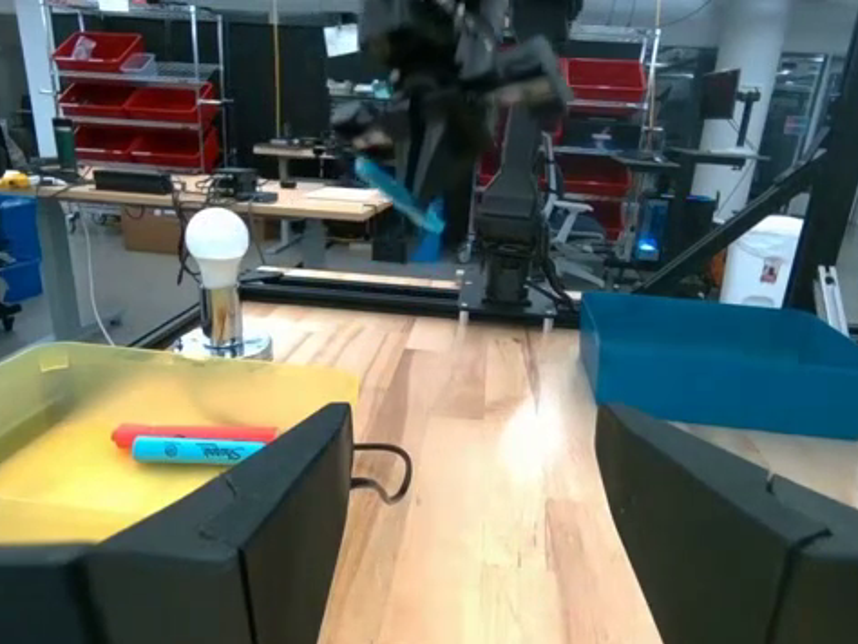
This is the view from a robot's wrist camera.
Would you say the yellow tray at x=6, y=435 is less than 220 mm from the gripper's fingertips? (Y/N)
N
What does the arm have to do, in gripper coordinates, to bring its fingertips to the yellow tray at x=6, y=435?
315 mm to the left, then 158 mm down, then 271 mm forward
